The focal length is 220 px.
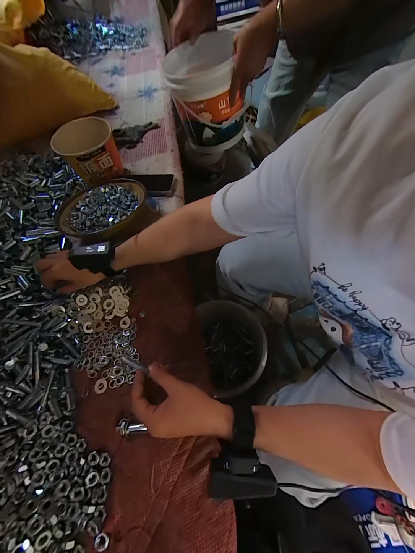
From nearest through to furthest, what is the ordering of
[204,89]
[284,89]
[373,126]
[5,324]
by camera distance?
[373,126]
[5,324]
[204,89]
[284,89]

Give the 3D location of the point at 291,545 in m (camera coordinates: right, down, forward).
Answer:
(0.149, 0.477, 0.381)

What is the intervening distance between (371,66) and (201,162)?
0.726 meters

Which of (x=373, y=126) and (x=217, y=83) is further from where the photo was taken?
(x=217, y=83)

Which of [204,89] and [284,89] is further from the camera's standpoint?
[284,89]

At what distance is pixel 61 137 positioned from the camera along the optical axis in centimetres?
51.4

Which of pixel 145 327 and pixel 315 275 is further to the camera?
pixel 145 327

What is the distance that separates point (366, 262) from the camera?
211 mm

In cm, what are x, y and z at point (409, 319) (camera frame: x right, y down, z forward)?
(18.8, 4.0, 20.0)

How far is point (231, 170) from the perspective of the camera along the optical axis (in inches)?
47.49

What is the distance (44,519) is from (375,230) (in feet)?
1.618

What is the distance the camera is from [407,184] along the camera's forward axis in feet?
0.530

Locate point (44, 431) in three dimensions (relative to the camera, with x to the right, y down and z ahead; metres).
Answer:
(-0.242, 0.232, 0.321)

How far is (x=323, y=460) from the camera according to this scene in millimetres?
246

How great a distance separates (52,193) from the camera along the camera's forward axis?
57.0 cm

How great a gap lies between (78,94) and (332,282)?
0.988 metres

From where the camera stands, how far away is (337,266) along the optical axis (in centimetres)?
23.1

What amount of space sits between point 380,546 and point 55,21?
2183 millimetres

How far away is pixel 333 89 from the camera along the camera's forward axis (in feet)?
1.724

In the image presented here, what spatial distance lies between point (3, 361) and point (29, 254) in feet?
0.698

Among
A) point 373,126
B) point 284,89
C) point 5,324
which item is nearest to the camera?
point 373,126

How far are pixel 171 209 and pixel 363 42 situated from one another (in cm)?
53.4

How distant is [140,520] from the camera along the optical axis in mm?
272
